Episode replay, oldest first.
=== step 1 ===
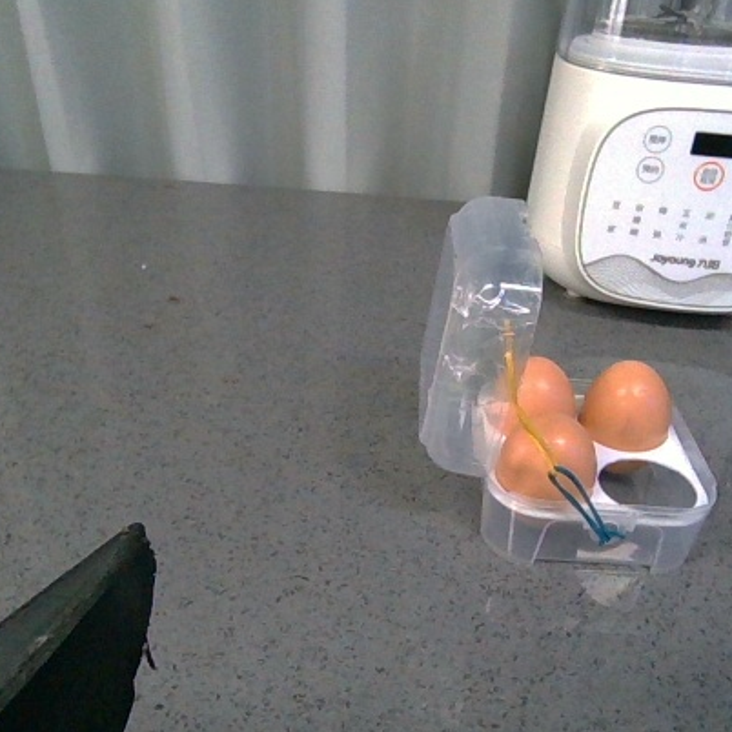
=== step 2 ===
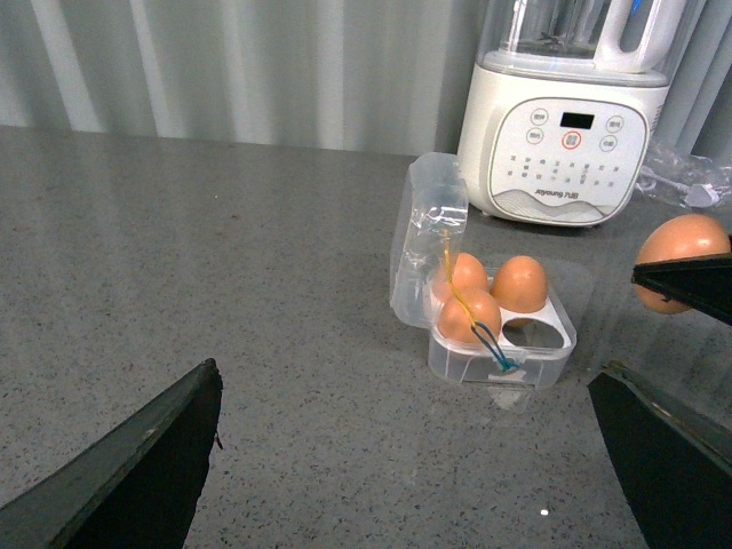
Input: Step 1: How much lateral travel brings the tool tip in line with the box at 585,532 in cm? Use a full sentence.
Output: The left/right gap between the gripper fingers and the box at 585,532 measures 7.6 centimeters right.
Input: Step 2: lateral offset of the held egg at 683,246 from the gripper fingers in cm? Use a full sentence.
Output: The side offset from the fingertips to the held egg at 683,246 works out to 16.0 centimeters right.
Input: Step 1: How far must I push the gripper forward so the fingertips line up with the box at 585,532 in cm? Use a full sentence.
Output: Only counting the approach direction, the box at 585,532 is forward of the fingertip plane by 15.9 centimeters.
